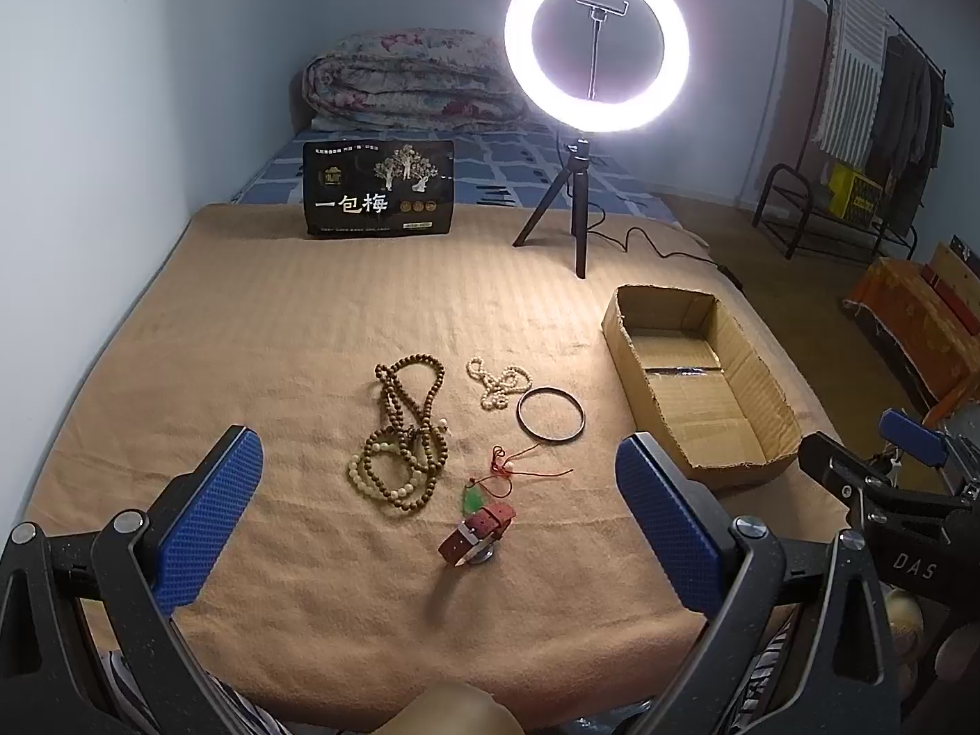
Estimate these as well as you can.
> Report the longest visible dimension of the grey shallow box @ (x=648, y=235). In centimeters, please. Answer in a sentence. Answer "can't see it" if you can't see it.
can't see it
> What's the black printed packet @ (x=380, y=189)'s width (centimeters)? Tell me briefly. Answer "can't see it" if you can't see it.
15.1 cm or so.
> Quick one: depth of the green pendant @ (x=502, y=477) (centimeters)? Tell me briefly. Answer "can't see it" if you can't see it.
Around 35.2 cm.
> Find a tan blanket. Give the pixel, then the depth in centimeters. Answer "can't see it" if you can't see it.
(x=293, y=325), 49.6 cm
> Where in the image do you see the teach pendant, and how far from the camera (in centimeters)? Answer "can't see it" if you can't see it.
can't see it
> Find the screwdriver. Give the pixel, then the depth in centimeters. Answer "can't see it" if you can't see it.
can't see it
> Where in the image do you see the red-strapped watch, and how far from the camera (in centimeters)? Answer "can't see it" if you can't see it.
(x=477, y=532), 26.5 cm
